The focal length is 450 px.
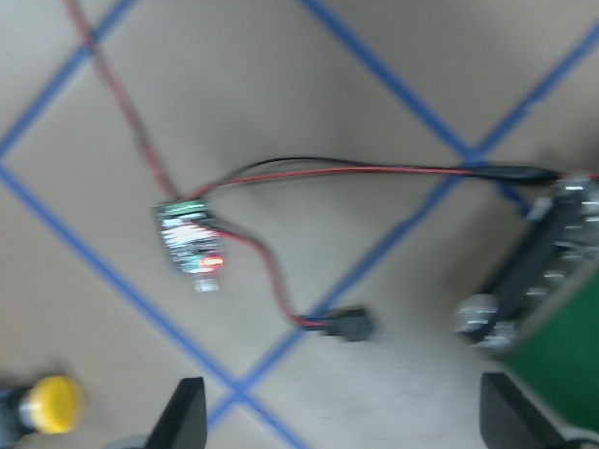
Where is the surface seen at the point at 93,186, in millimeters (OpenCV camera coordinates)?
(-148, -28, 326)

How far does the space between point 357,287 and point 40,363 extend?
247mm

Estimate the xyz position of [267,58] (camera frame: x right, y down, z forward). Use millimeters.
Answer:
(-22, -114, 310)

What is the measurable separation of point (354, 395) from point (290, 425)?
0.176 feet

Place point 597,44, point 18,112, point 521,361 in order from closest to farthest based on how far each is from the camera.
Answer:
point 521,361 < point 597,44 < point 18,112

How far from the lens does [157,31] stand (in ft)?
1.02

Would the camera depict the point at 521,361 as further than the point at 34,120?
No

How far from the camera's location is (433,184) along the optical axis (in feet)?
1.02

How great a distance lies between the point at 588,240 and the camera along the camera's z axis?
0.832 feet

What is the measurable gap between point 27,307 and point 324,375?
227 mm

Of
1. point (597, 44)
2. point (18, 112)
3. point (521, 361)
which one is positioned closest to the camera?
point (521, 361)

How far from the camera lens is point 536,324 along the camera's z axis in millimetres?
245

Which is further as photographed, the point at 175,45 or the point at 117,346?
the point at 117,346

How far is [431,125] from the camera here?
0.31m

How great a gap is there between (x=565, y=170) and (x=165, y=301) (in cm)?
29.6

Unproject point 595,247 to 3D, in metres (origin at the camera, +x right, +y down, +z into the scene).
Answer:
(0.164, 0.013, 0.247)

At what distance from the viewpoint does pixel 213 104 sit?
315mm

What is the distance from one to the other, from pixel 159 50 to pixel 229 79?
0.05 m

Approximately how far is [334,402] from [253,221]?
14.7 cm

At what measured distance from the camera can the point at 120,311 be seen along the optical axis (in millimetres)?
335

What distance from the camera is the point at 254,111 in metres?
0.31

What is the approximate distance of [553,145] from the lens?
305 millimetres
